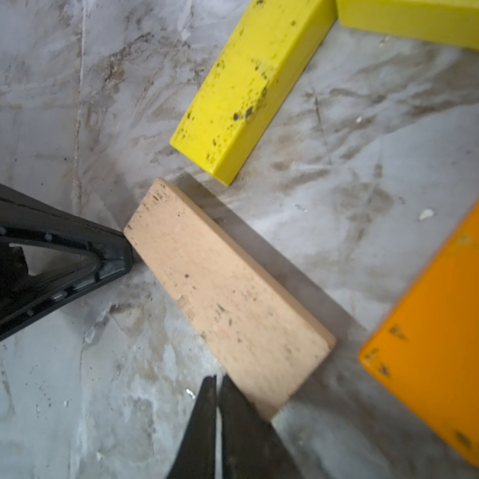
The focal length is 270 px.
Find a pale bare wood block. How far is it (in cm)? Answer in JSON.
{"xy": [267, 340], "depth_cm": 8.0}
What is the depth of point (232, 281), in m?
0.088
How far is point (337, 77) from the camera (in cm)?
9.8
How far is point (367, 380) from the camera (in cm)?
7.8
